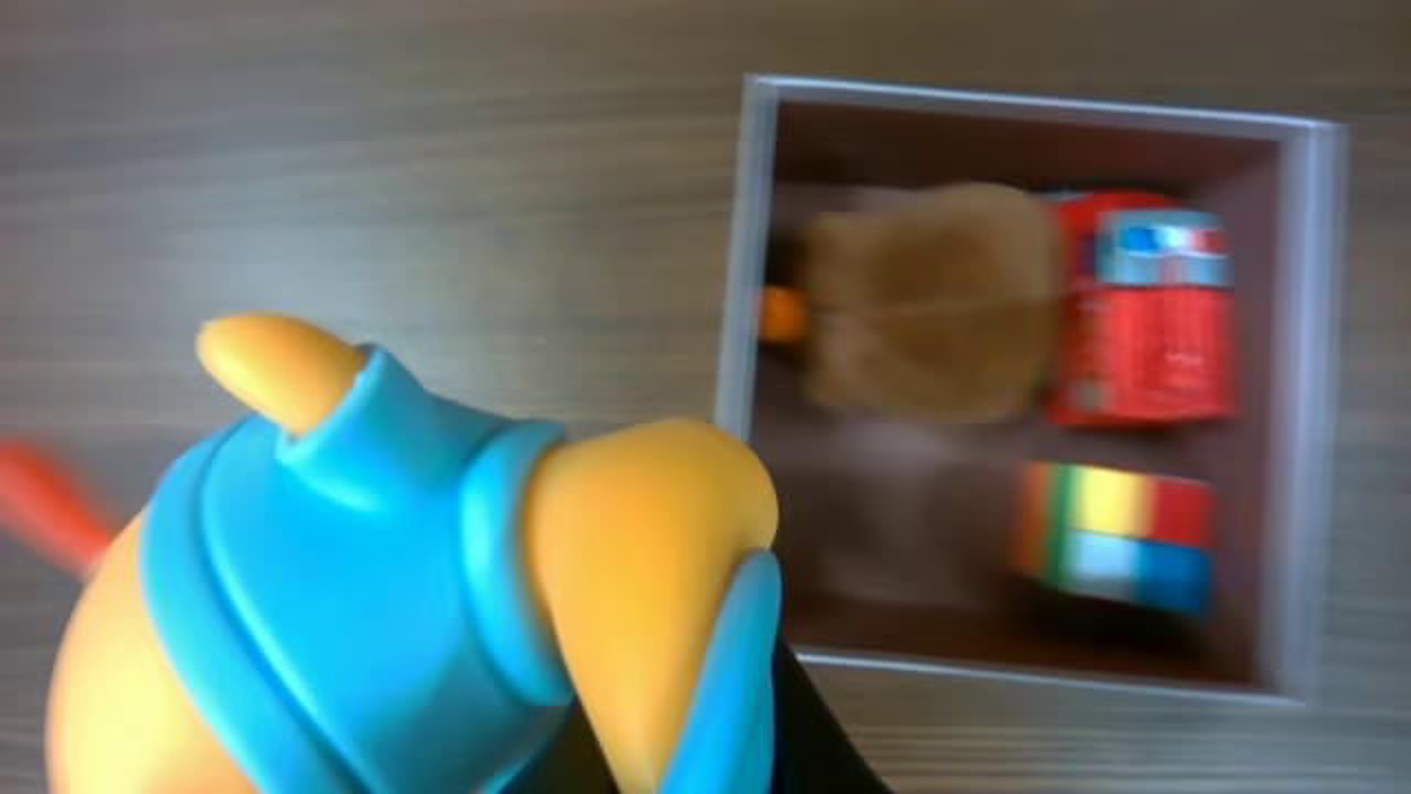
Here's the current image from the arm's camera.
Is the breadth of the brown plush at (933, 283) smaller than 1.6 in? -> No
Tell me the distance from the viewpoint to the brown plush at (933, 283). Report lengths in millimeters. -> About 248 mm
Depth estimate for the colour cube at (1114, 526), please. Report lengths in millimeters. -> About 267 mm
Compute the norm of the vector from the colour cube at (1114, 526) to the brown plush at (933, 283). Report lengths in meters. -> About 0.117 m
